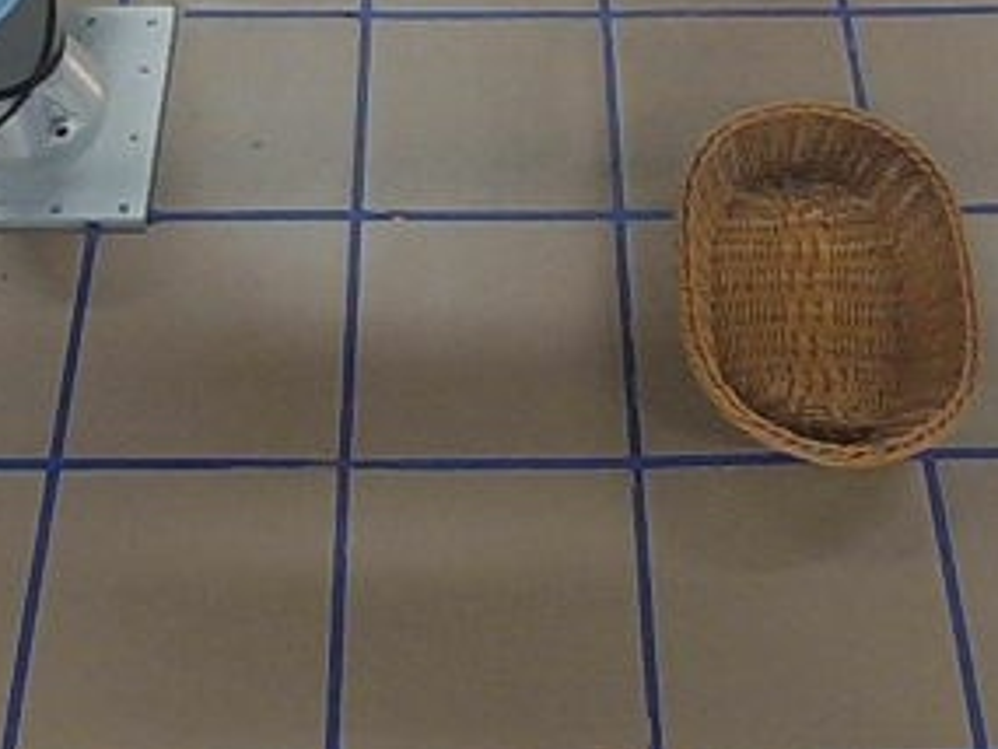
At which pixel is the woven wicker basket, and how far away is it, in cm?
(828, 250), 114.1 cm
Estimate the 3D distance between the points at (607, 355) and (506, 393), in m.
0.10
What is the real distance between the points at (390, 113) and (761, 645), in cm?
59.2
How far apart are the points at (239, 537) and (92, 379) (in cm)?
19.8
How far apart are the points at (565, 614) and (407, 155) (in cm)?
45.6
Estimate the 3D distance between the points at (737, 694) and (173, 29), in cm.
81.8
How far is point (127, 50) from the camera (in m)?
1.26
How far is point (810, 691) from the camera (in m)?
0.97
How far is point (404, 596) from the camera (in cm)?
101.1
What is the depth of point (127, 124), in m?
1.22
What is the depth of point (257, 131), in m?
1.23
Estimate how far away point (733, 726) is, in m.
0.96
